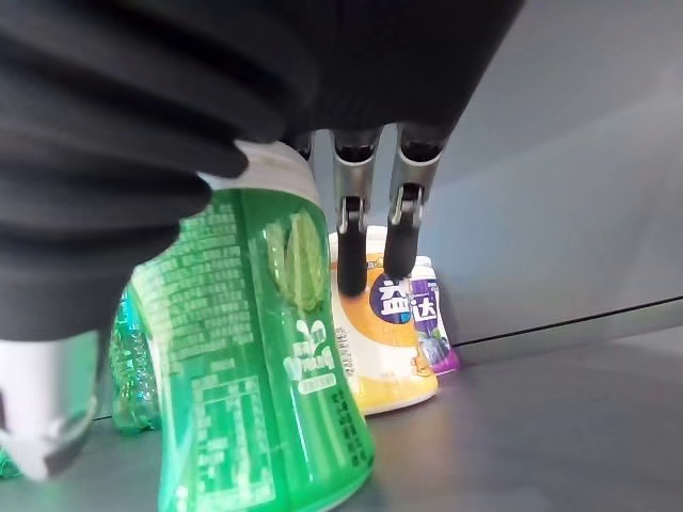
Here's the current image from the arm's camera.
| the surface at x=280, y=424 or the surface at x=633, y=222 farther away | The surface at x=633, y=222. |
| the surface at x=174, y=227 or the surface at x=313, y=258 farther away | The surface at x=313, y=258. |
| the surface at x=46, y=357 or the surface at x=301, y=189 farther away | The surface at x=301, y=189. |
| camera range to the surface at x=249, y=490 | 7.2 cm. |
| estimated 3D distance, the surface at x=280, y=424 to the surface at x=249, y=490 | 1.4 cm. |
